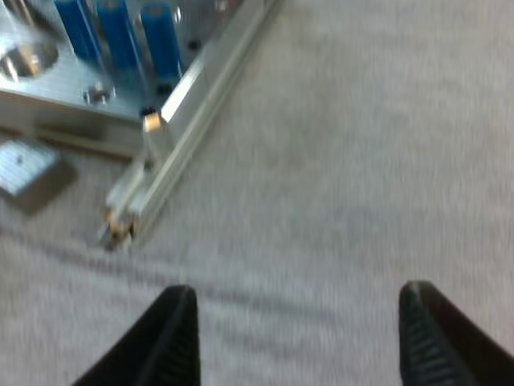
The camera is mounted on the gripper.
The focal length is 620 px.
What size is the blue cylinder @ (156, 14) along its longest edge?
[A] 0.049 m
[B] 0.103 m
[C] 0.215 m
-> A
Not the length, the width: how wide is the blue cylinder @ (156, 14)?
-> 0.017 m.
